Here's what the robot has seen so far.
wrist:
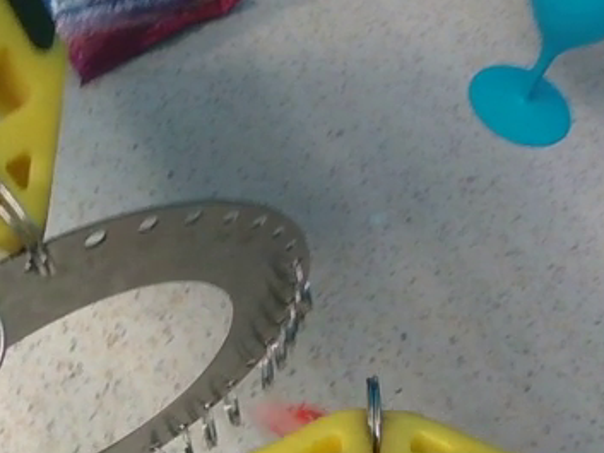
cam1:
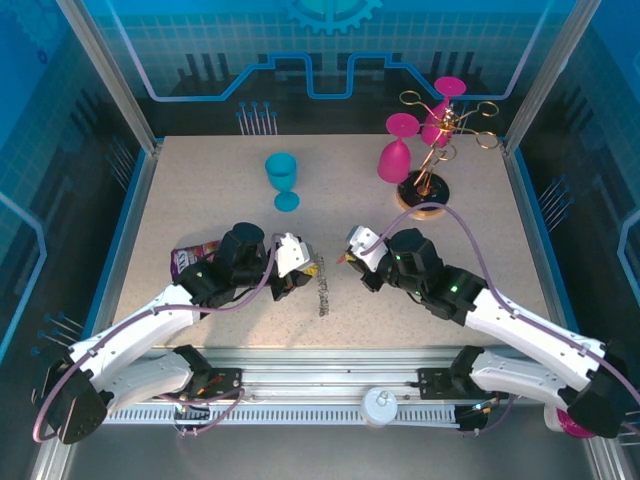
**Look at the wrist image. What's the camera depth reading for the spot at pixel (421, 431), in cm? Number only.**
8.4

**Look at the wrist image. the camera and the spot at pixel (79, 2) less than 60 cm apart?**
yes

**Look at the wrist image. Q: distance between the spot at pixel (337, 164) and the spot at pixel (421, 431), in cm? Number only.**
32.2

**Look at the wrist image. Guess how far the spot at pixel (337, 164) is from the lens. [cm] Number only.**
39.9

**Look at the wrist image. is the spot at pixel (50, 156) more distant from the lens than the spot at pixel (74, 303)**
no

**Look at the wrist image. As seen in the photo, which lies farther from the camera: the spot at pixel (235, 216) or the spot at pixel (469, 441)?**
spot at pixel (235, 216)

